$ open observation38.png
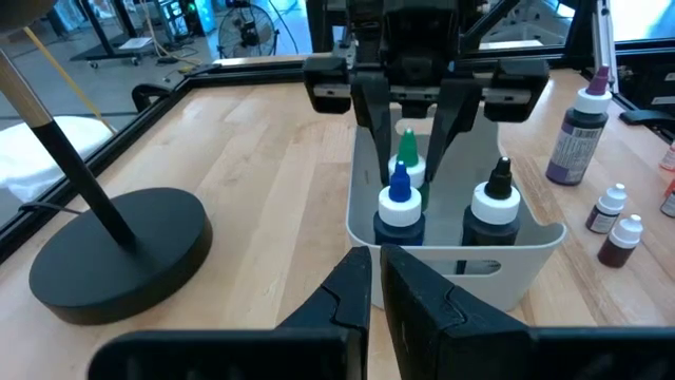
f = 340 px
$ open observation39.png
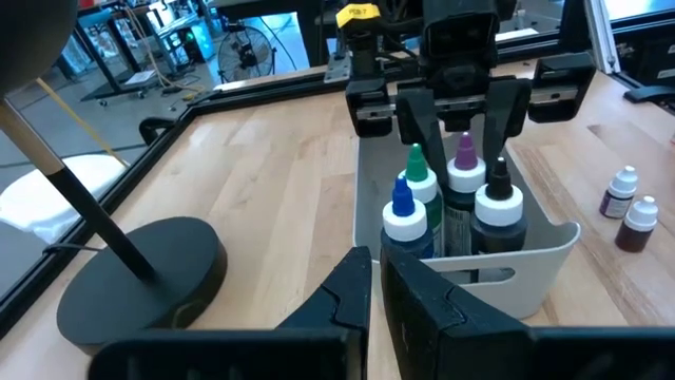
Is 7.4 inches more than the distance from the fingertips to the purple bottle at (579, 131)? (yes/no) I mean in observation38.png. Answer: no
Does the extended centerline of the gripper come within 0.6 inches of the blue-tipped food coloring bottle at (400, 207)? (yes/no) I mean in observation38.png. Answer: no
